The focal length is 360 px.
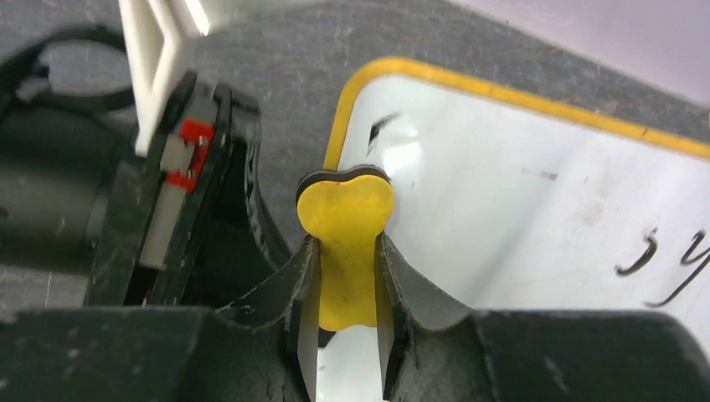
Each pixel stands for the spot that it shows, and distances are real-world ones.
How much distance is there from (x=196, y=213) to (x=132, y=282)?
2.9 centimetres

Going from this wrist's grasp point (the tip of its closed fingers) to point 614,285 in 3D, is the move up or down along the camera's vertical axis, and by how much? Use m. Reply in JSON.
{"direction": "down", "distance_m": 0.025}

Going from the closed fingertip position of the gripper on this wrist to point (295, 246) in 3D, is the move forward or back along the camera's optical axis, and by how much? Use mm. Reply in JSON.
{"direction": "forward", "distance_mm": 116}

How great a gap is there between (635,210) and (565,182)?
0.131ft

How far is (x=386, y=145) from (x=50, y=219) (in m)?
0.116

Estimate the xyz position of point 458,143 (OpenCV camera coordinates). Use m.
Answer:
(0.047, -0.026, 0.161)

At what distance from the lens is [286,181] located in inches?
10.96

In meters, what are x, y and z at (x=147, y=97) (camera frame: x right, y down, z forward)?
(-0.052, -0.026, 0.090)

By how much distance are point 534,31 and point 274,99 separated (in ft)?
0.968

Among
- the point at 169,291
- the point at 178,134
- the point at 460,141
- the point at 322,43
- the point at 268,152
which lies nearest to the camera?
the point at 178,134

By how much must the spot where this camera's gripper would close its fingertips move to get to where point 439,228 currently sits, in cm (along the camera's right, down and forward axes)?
(4.2, -0.5, 1.9)

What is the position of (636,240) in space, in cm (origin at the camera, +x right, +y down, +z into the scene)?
(13.6, 1.8, 17.2)

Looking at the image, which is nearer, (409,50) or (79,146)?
(79,146)

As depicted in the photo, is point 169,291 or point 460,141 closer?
point 169,291

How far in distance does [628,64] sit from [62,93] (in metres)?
0.512

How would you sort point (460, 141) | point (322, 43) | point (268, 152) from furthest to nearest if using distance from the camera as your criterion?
1. point (322, 43)
2. point (268, 152)
3. point (460, 141)

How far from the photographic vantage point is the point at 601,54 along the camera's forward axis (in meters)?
0.400

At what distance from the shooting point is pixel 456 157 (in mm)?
162

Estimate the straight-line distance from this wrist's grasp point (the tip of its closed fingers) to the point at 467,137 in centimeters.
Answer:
7.0

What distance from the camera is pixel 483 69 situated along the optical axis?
35.4 centimetres

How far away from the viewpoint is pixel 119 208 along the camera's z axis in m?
0.098

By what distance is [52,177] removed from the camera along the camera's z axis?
10.3cm

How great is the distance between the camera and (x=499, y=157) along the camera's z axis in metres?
0.163

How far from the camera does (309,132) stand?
294 millimetres

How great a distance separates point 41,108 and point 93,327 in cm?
11.1

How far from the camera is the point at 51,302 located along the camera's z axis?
22.3 centimetres
